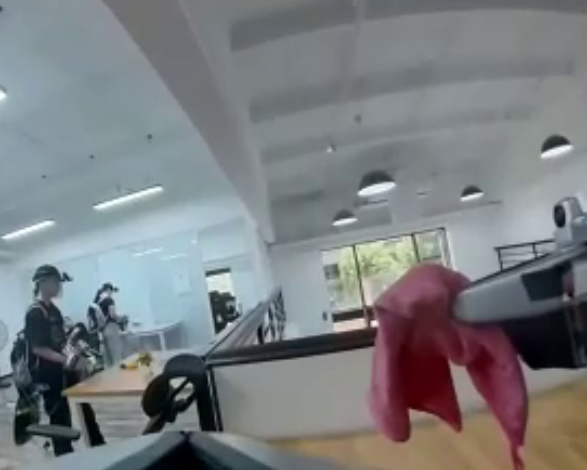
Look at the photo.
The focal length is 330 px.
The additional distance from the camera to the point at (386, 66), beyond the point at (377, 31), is 0.68 m.
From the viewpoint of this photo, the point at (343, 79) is 4.47 m away.
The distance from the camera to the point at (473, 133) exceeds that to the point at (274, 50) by 2.95 m.
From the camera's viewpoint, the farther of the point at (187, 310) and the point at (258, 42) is the point at (187, 310).
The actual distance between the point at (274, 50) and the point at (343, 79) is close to 1.22 m.
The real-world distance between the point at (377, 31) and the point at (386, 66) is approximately 0.73 m.
